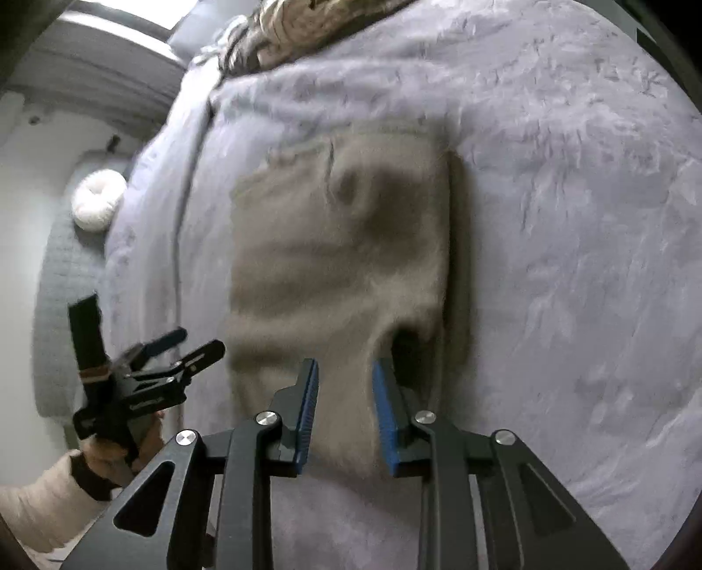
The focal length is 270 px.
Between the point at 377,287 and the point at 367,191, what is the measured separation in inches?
2.48

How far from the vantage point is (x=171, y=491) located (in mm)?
42

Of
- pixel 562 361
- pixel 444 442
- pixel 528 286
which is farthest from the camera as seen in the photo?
pixel 528 286

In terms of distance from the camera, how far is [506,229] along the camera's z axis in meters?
0.14

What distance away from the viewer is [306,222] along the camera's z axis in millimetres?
195

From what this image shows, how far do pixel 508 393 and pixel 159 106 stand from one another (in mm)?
2178

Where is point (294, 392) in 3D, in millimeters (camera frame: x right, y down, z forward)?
(-19, 35, 94)

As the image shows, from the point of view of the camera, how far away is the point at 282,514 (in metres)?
0.19

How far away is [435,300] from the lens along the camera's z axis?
0.15 metres

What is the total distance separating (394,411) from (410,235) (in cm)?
11.6

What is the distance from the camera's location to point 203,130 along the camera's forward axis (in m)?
0.50

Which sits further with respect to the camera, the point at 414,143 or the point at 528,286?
the point at 414,143

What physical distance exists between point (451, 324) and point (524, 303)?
0.05 metres

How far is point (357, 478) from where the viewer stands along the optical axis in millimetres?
163

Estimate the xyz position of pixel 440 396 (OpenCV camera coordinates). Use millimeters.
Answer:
(58, 60, 150)

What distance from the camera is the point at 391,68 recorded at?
0.19 m

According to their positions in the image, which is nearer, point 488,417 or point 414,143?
point 488,417
